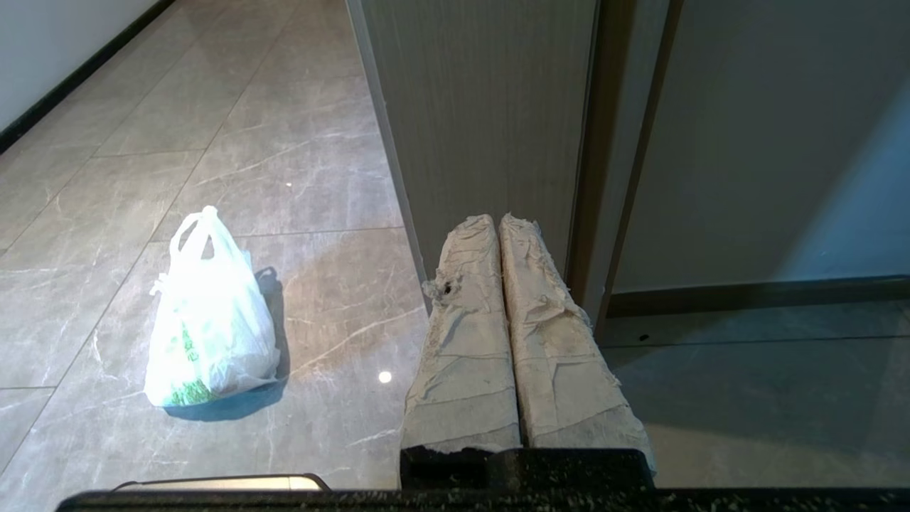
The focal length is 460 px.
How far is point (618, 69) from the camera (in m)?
0.389
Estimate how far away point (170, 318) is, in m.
0.810
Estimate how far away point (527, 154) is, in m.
0.453
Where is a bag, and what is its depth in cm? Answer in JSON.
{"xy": [207, 328], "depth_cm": 77.4}
